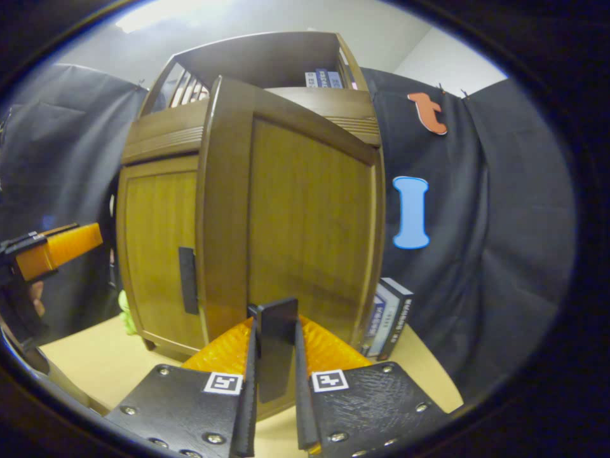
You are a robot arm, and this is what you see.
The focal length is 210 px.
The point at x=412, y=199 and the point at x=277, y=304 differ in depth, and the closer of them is the point at x=277, y=304.
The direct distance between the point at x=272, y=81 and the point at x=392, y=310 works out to 37.3 inches.
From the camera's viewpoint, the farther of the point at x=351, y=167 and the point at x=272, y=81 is the point at x=272, y=81.
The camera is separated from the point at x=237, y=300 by 5.9 inches.
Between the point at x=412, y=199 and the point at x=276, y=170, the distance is 28.0 inches.
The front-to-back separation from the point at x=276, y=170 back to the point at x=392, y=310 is 12.0 inches.
